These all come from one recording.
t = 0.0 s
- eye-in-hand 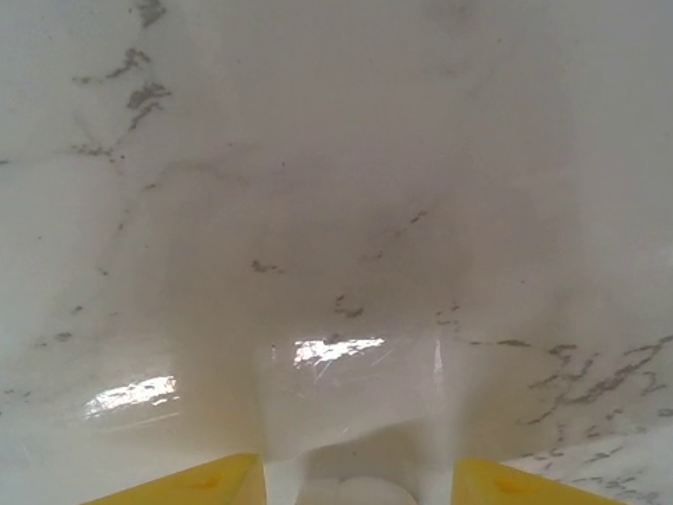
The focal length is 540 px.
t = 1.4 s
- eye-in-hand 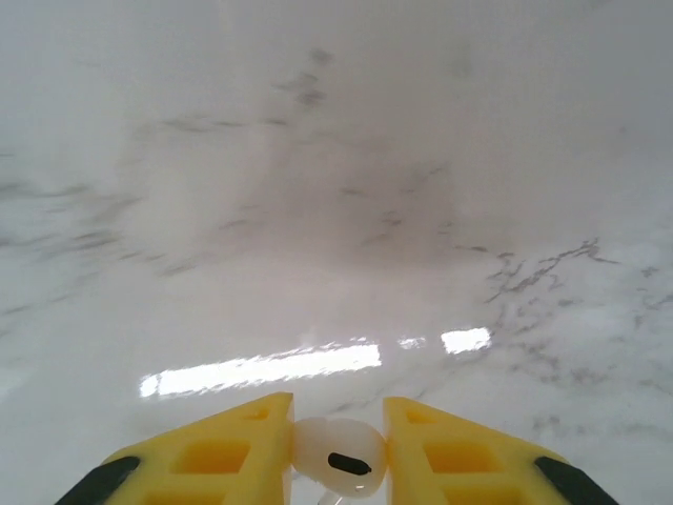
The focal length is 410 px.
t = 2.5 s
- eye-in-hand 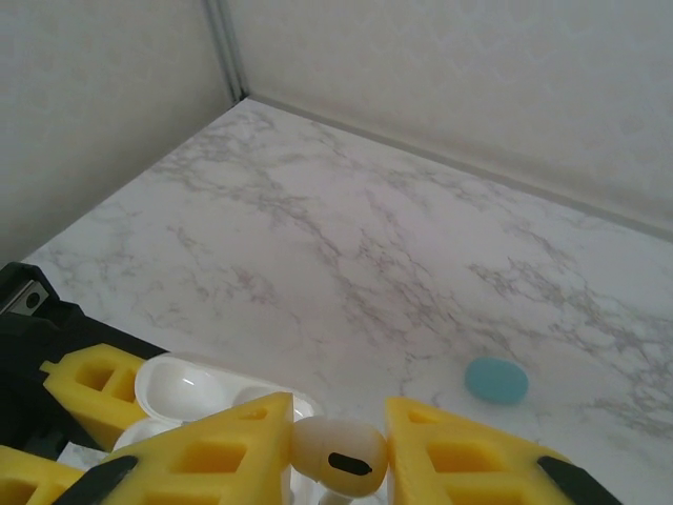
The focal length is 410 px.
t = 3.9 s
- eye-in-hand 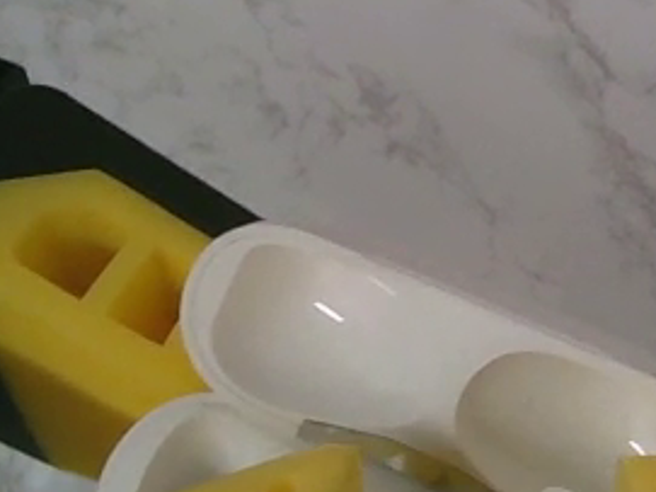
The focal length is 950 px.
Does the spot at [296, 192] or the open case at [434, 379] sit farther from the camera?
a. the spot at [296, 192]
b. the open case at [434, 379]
a
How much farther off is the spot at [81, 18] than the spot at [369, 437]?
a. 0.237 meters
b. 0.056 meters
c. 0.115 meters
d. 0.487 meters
d
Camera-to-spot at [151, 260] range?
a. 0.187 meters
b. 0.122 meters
b
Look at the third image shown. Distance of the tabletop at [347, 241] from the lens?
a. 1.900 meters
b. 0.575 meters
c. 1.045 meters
b
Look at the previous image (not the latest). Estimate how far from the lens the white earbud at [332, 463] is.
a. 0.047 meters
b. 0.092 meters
b
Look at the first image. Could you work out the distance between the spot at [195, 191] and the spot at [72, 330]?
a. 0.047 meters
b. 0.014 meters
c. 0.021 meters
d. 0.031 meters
d
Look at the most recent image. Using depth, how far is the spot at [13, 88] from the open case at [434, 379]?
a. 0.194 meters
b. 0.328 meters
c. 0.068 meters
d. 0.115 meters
c
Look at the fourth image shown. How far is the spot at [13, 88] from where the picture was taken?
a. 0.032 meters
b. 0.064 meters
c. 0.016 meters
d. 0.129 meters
d
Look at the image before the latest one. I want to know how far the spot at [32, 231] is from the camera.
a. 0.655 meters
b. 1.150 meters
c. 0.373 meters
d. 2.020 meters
a
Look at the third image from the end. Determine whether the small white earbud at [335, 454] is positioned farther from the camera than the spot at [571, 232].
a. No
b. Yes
a
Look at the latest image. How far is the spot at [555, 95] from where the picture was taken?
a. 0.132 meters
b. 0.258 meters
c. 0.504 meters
c
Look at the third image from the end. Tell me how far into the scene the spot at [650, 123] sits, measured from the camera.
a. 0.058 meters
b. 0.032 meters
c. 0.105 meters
c
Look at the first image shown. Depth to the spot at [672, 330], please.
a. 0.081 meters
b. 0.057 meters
a
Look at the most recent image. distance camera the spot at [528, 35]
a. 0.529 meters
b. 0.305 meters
a
